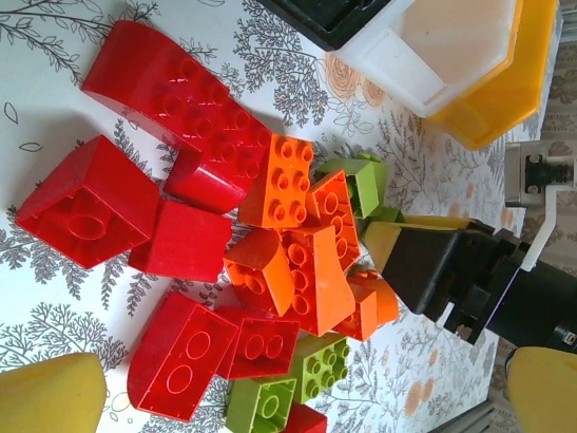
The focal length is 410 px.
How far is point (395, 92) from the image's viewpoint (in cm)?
26.6

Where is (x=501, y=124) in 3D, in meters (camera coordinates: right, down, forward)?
(0.195, -0.084, 0.369)

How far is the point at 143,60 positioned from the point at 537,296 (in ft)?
0.789

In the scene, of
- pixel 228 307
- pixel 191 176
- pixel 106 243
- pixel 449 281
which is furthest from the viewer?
pixel 449 281

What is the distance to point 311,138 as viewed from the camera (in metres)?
0.257

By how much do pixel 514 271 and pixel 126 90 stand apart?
0.715ft

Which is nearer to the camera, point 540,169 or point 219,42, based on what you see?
point 219,42

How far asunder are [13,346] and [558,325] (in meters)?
0.268

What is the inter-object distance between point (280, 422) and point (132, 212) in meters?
0.160

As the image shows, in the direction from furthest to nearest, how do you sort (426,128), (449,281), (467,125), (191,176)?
(426,128), (467,125), (449,281), (191,176)

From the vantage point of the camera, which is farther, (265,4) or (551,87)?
(551,87)

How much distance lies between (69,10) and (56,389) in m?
0.132

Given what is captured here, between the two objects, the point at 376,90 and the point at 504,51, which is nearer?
the point at 504,51

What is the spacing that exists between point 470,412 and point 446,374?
0.179m

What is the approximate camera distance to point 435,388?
49.3 cm

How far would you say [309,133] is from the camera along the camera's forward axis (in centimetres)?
25.4

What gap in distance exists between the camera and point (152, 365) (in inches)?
6.72

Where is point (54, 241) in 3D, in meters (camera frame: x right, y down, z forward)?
(-0.083, 0.009, 0.148)

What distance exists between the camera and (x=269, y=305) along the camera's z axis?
8.40 inches

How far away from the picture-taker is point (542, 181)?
0.766 feet

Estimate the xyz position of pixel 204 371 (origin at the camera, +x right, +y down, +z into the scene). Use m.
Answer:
(-0.039, 0.071, 0.188)

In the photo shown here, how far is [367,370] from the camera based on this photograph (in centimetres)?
35.4

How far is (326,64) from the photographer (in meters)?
0.257
